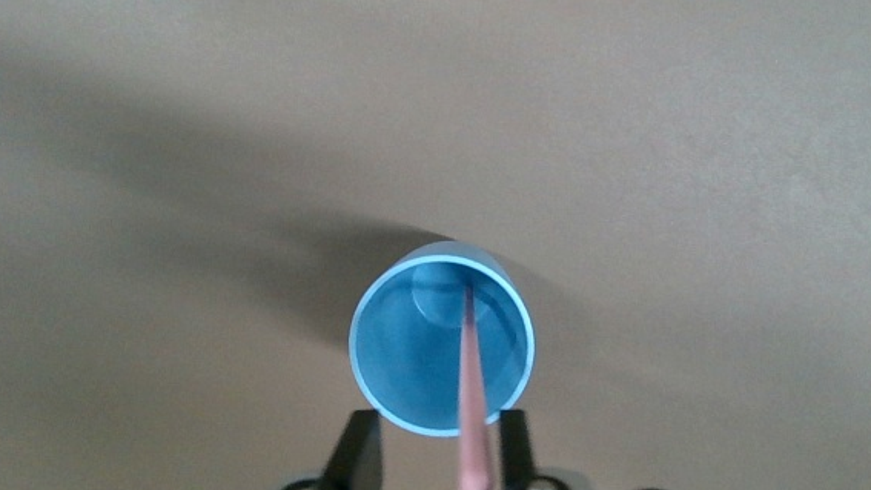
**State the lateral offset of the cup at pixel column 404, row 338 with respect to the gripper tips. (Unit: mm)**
Best guess: 26 mm left.

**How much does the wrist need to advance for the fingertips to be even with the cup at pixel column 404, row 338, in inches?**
Approx. 5.8 in.

